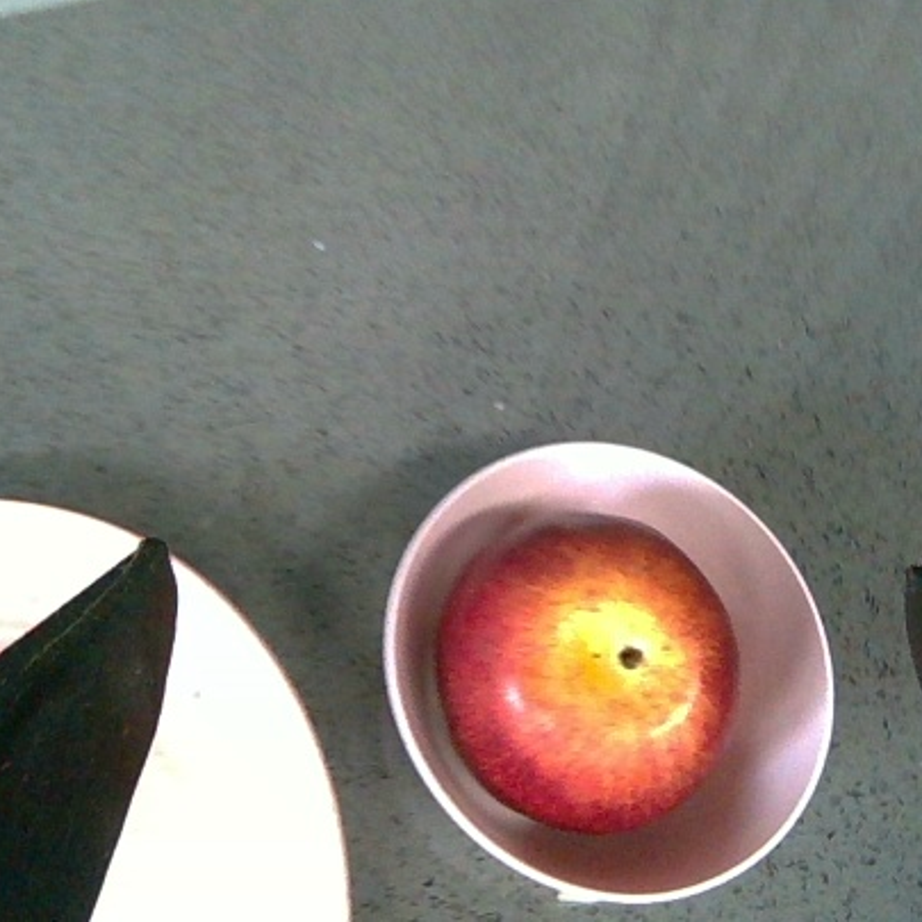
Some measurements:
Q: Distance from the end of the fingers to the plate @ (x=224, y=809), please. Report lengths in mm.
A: 180mm
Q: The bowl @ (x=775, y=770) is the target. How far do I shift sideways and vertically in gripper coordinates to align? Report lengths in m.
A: Right 0.073m, down 0.128m
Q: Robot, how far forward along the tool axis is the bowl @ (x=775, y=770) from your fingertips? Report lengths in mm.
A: 72mm
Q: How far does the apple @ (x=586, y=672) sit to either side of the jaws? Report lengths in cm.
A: Right 2.3cm
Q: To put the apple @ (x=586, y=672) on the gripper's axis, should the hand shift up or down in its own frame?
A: Down
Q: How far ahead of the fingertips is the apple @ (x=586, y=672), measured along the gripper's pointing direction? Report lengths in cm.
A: 7.1cm
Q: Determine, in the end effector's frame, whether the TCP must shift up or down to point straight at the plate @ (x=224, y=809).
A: Down
